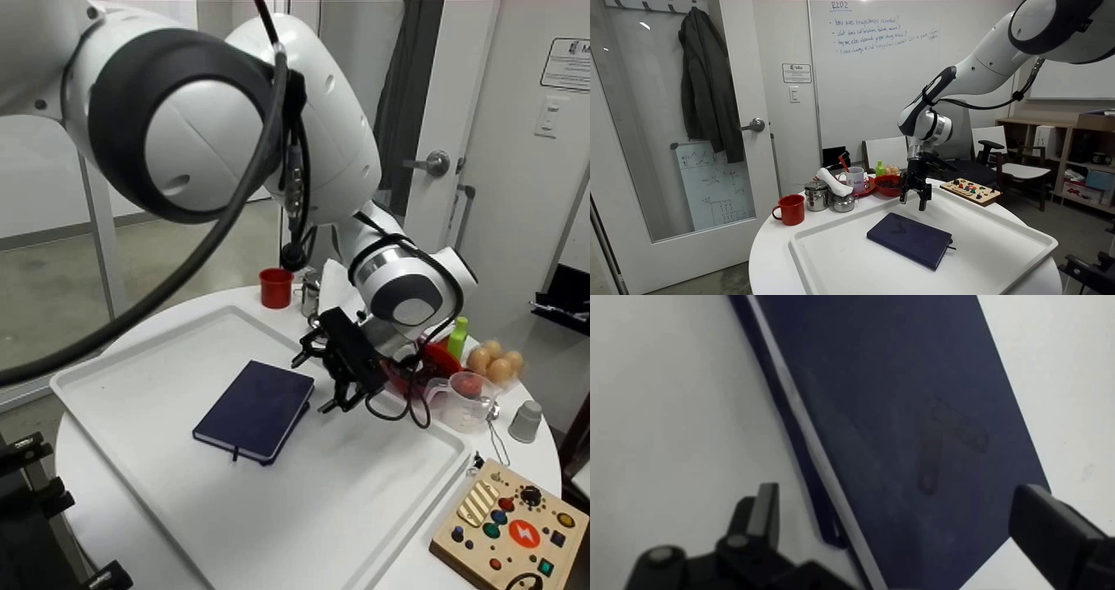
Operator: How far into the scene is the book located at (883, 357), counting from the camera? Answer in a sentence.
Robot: It's 8.3 inches away.
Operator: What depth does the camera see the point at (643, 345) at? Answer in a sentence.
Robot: It's 6.6 inches away.
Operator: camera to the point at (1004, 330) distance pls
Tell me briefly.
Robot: Depth: 12.2 inches.
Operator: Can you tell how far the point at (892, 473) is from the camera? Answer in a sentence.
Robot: The point at (892, 473) sits about 8.1 inches away.
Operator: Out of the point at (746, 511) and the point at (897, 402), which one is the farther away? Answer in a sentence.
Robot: It's the point at (897, 402).
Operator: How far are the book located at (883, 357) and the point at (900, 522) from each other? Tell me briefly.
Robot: Looks like 3.2 inches.
